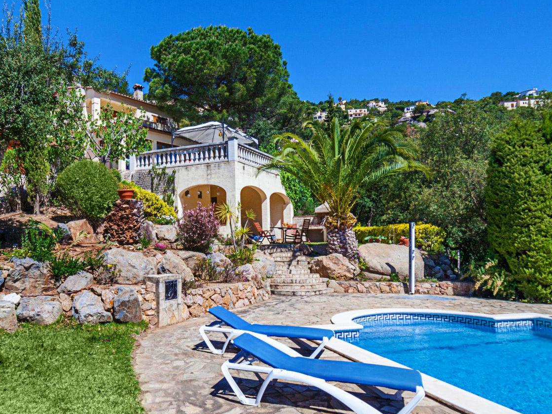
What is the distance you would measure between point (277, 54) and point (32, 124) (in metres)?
25.2

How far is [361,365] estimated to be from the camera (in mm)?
5278

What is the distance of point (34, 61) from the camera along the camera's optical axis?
8222 millimetres

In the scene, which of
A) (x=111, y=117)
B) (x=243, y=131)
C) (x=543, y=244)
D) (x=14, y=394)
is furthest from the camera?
(x=243, y=131)

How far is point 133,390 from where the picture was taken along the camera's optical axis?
16.9ft

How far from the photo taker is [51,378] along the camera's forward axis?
5.21 meters

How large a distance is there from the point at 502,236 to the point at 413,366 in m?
7.41

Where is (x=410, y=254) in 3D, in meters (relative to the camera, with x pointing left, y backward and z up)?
(-4.32, -14.59, -1.62)

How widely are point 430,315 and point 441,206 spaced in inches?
248

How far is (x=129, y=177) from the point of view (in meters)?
19.6

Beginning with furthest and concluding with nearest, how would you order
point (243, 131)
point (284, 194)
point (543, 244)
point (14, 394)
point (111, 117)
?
point (243, 131) > point (284, 194) > point (111, 117) > point (543, 244) > point (14, 394)

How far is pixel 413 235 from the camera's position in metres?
14.4

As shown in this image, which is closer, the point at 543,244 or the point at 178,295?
the point at 178,295

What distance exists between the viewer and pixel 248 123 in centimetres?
3107

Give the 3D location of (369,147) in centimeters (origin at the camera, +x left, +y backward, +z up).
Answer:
(-343, -1656, 234)

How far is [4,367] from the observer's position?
538 cm

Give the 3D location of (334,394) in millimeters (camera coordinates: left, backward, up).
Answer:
(-622, -4843, -2186)

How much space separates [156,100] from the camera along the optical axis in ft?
93.7

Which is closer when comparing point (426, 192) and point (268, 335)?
point (268, 335)

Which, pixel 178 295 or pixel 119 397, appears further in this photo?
pixel 178 295

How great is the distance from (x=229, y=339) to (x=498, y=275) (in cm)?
1068

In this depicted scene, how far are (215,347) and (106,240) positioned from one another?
5365mm

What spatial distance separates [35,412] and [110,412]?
89 centimetres
